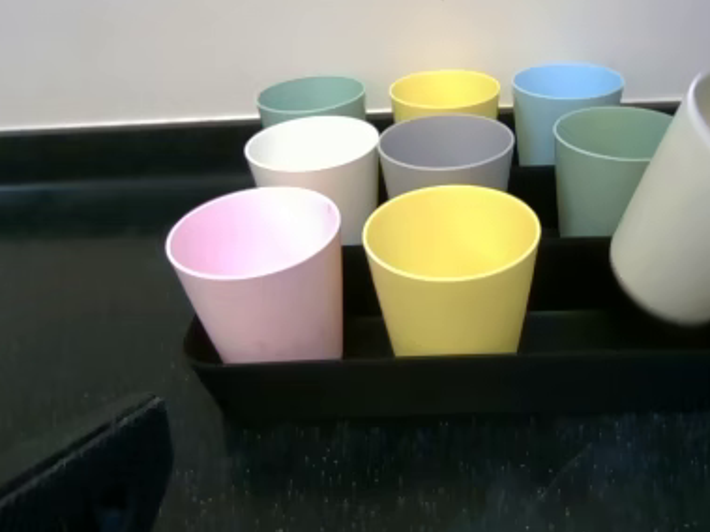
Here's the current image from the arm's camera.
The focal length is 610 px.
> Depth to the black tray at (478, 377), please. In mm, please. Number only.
259
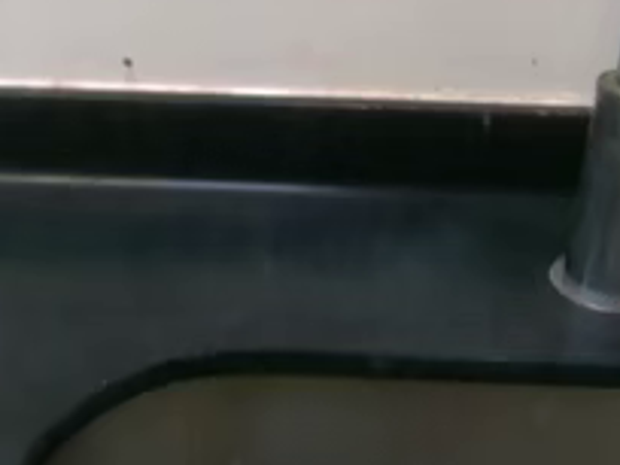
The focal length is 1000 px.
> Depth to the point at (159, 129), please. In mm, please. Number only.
496
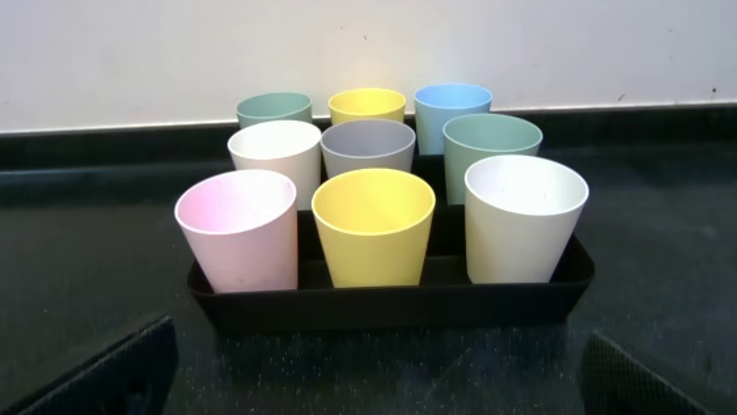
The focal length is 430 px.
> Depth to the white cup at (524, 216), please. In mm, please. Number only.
241
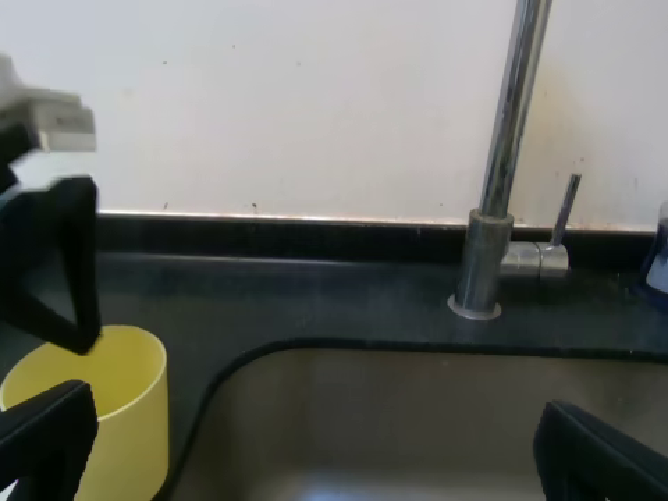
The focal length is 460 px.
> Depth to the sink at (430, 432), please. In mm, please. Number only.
423
